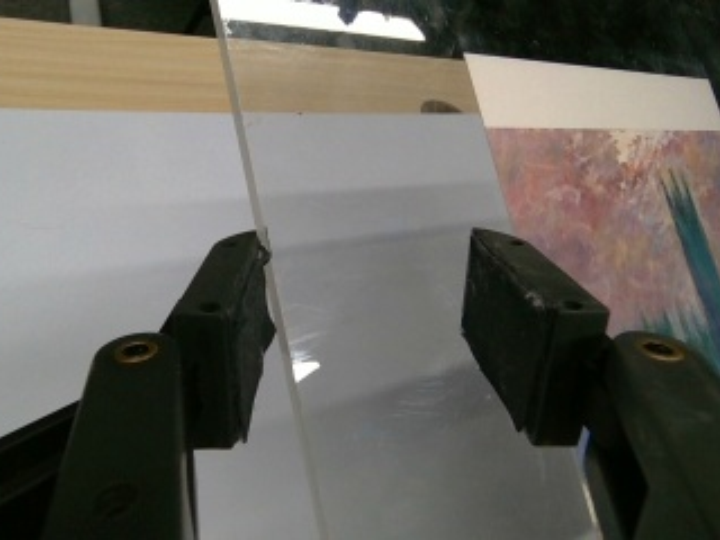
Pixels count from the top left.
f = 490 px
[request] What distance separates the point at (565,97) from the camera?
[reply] 17 centimeters
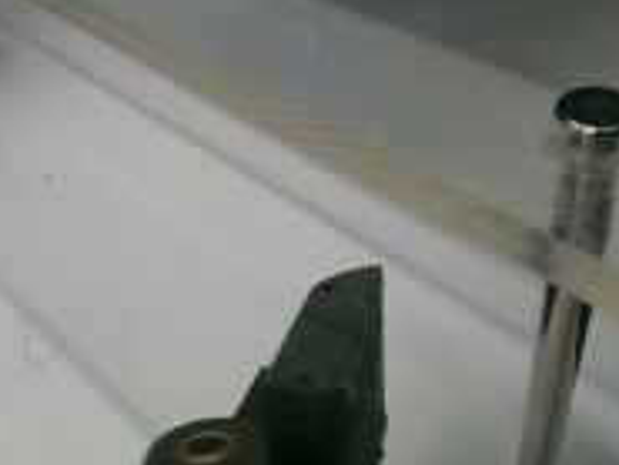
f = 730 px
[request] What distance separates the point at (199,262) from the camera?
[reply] 16 centimeters
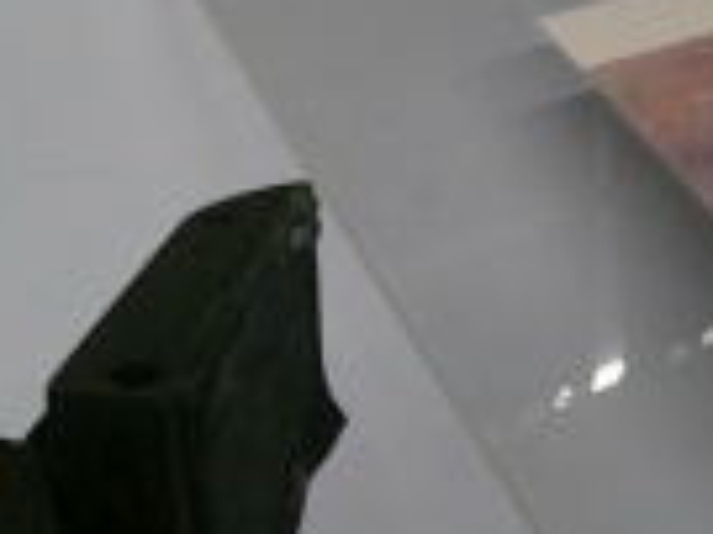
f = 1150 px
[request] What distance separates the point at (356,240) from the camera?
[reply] 26 centimeters
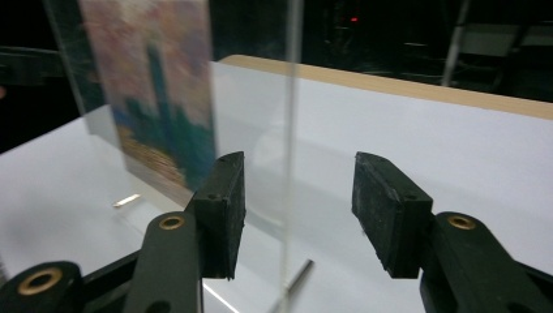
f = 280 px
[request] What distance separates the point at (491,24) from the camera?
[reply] 136 centimeters
